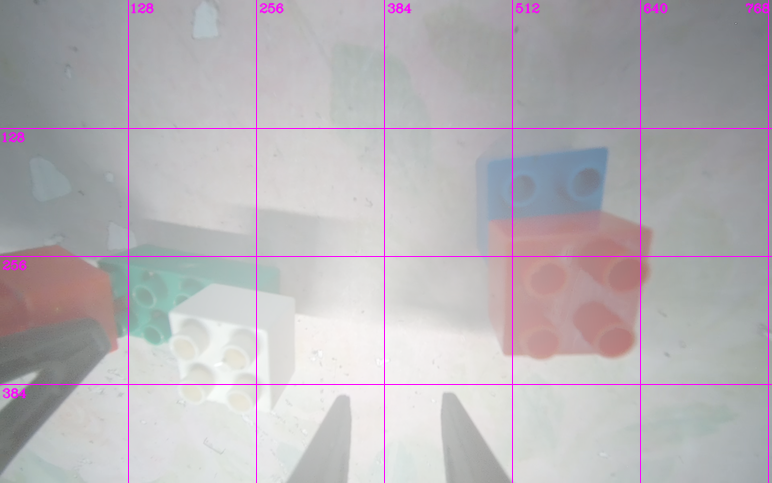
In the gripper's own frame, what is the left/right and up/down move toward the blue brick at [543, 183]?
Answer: 0.04 m right and 0.07 m up should do it.
